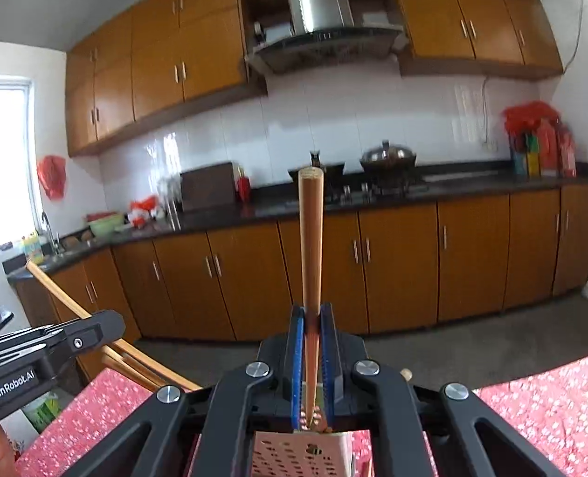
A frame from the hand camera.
Looking through the camera, the spot at pixel x=211, y=325 is about 5 feet away.
Seen from the camera, the spot at pixel x=110, y=47 lies at a depth of 5 feet.
The spot at pixel x=117, y=36 appears at a camera distance of 5 feet.
The spot at pixel x=149, y=146 appears at a camera distance of 6 feet.
From the viewpoint of this photo, the spot at pixel x=183, y=300 is 5 feet away.
Taking depth into account, the spot at pixel x=117, y=36 and the spot at pixel x=211, y=325 are 7 feet apart.
The camera sees the spot at pixel x=276, y=314 at a depth of 5 feet.
The camera depth at the spot at pixel x=151, y=40 is 5 feet.
